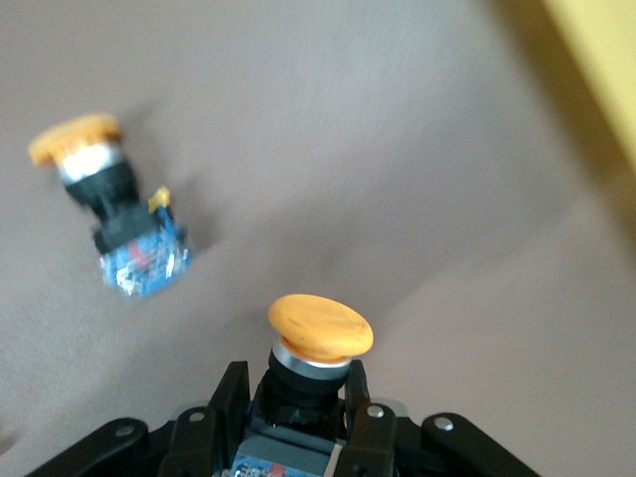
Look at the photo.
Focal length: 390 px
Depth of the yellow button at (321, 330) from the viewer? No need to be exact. around 13 centimetres
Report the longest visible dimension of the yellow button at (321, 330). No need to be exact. around 4 centimetres
